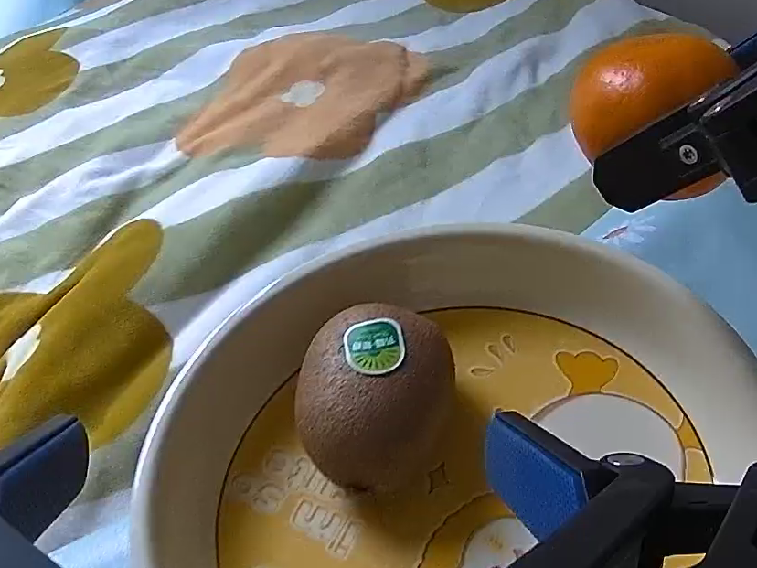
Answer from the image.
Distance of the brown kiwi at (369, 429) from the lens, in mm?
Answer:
194mm or so.
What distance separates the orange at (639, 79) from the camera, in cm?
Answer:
Around 16.3cm.
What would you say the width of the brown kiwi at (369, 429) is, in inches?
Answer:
Something like 1.9in.
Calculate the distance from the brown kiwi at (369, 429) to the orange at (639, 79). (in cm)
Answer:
Estimated: 12.6cm.
